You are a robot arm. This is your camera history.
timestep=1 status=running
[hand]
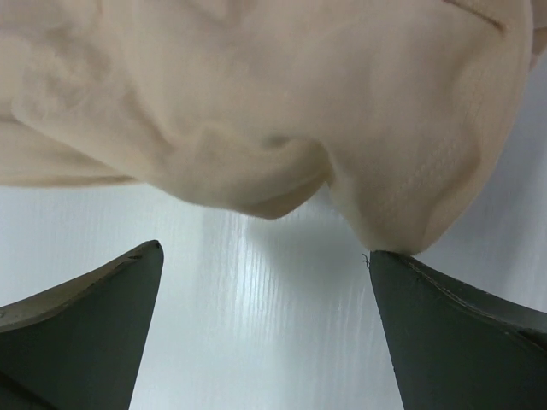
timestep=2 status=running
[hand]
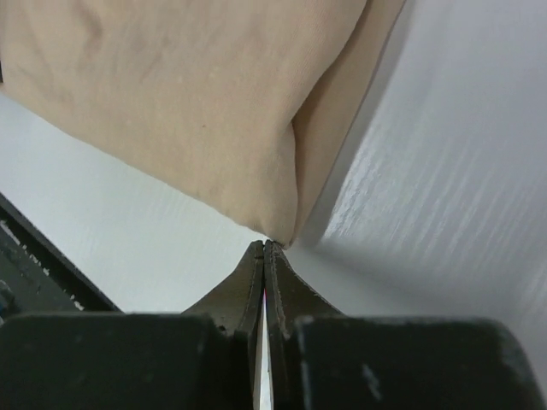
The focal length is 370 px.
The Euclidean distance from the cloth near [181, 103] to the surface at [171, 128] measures 0.014 m.
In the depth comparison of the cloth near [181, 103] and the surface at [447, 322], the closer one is the surface at [447, 322].
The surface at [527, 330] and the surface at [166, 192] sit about 0.163 m from each other.
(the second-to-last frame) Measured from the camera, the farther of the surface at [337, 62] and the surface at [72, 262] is the surface at [72, 262].
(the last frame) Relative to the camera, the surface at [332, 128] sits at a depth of 0.145 m.
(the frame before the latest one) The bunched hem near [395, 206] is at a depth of 0.140 m.
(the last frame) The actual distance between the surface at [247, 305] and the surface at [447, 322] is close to 0.054 m.
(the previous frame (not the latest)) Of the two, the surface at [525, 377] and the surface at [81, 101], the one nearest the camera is the surface at [525, 377].
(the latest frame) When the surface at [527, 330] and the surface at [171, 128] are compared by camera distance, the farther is the surface at [171, 128].
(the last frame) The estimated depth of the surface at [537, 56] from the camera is 0.114 m.
